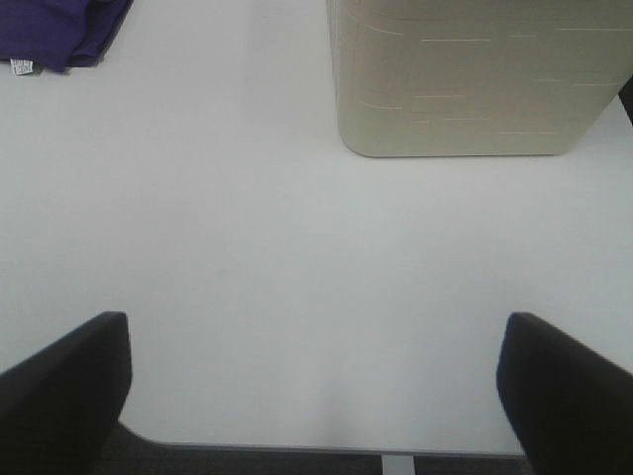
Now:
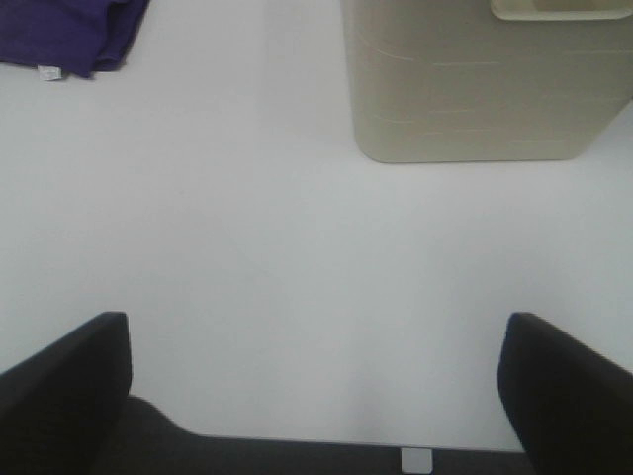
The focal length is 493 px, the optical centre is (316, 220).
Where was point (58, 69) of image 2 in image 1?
[31, 63]
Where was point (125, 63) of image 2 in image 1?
[103, 59]
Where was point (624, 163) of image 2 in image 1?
[616, 161]
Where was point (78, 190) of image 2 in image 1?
[45, 182]
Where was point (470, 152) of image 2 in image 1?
[458, 146]
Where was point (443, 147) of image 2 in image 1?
[431, 140]
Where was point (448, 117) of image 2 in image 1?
[436, 103]
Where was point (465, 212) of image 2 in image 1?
[454, 207]
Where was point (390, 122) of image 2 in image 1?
[375, 109]
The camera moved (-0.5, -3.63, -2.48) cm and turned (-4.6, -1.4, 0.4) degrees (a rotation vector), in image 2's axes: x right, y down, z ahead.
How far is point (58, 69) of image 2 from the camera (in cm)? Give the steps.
Match in image 1: (31, 63)
Lens distortion: small
With the camera's turn undone = (31, 63) rotated by (4.6, 1.4, -0.4) degrees = (38, 23)
Disparity in y = 23 − 69 = -46 px
Pixels from centre = 23 − 220 = -197 px
Depth = (focal length × move down − pixels from centre × move ahead) / disparity = (493 × (-3.63) − (-197) × (-2.48)) / (-46) = (-1789.59 − 488.56) / (-46) = -2278.15 / (-46) = 49.5 cm
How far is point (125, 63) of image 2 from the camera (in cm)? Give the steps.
Match in image 1: (103, 59)
Lens distortion: small
With the camera's turn undone = (103, 59) rotated by (4.6, 1.4, -0.4) degrees = (110, 17)
Disparity in y = 17 − 63 = -46 px
Pixels from centre = 17 − 220 = -203 px
Depth = (focal length × move down − pixels from centre × move ahead) / disparity = (493 × (-3.63) − (-203) × (-2.48)) / (-46) = (-1789.59 − 503.44) / (-46) = -2293.03 / (-46) = 49.8 cm
